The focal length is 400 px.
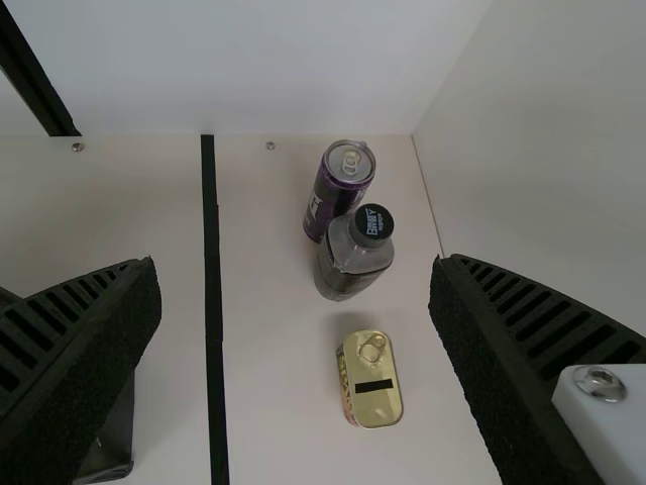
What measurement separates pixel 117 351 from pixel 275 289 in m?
0.41

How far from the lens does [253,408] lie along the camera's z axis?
1.429ft

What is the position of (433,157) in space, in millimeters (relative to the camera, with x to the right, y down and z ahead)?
(159, -123, 573)

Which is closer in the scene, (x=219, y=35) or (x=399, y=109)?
(x=219, y=35)

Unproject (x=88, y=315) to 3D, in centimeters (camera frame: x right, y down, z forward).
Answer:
(-5.1, 1.6, 8.5)

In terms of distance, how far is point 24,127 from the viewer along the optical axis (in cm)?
50.5

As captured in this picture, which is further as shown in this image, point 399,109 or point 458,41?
point 399,109

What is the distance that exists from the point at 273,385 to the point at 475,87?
420 mm

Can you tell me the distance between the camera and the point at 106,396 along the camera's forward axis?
8.5 centimetres

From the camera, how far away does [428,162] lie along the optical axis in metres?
0.59

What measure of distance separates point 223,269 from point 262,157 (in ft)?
0.58

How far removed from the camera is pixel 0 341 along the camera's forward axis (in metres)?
0.08

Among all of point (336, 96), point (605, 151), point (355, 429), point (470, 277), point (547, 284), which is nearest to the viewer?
point (470, 277)

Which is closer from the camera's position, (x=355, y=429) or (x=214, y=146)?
(x=355, y=429)

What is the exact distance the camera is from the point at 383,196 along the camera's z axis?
1.900ft

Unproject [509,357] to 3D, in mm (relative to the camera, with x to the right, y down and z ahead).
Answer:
(35, 21, 74)

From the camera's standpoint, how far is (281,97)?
523mm

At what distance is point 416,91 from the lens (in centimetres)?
54.5

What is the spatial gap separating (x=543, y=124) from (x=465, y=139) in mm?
128

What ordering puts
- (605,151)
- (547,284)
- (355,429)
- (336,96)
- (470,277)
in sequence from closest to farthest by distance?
1. (470,277)
2. (605,151)
3. (547,284)
4. (355,429)
5. (336,96)

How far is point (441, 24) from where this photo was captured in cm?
44.9

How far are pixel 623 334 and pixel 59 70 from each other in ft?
1.79

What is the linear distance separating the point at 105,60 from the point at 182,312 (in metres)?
0.29
